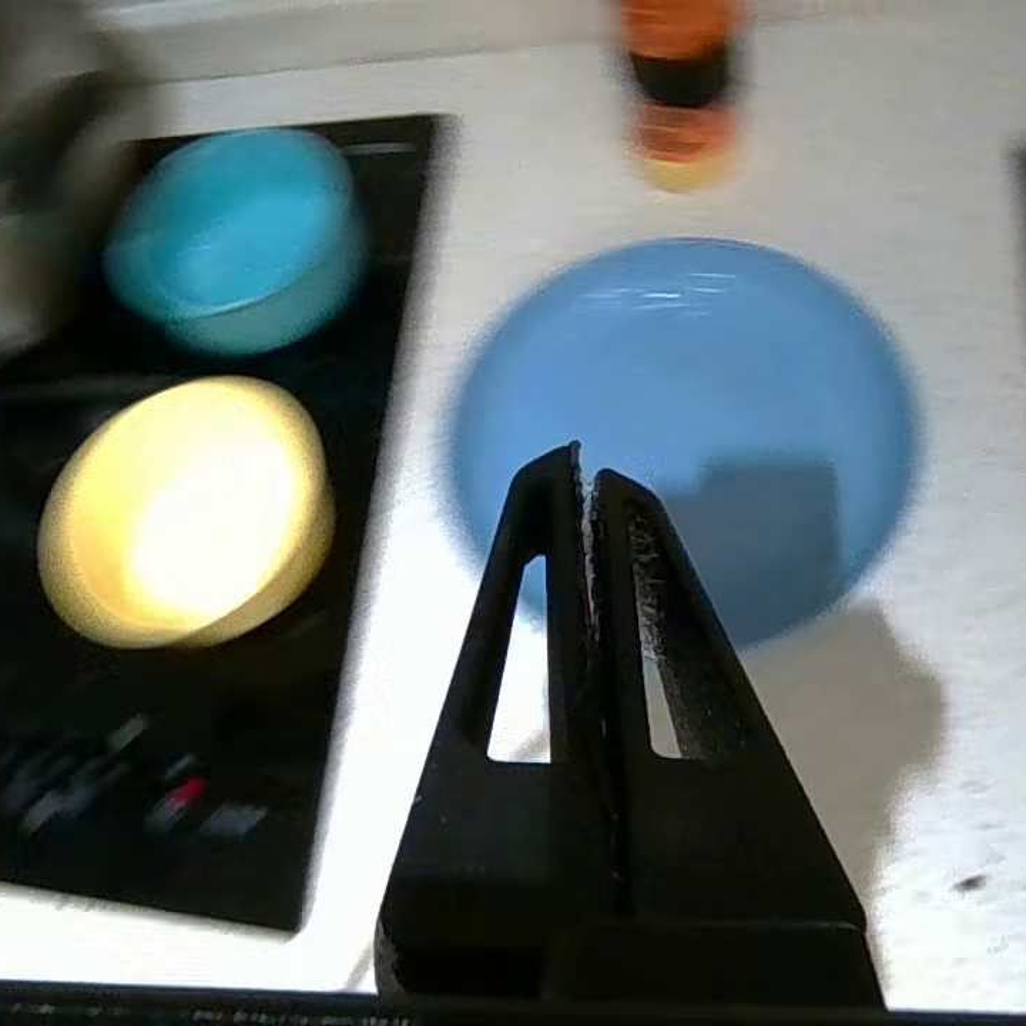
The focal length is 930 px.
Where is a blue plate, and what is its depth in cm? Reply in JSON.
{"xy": [684, 385], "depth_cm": 42.3}
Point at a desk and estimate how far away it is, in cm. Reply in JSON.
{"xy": [996, 741], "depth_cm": 34.4}
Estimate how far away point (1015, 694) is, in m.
0.35
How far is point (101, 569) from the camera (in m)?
0.42
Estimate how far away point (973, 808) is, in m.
0.34
